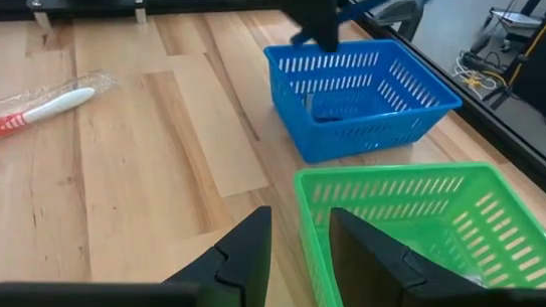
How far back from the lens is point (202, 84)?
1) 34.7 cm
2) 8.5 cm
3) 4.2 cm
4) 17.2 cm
1)
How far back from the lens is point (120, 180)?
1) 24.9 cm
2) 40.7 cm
1)
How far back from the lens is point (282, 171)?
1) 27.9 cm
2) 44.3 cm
1)
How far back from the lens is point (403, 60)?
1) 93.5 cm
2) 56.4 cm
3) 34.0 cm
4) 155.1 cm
3)
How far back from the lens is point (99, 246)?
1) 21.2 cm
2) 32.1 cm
1)
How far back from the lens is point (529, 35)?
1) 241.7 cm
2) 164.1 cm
1)
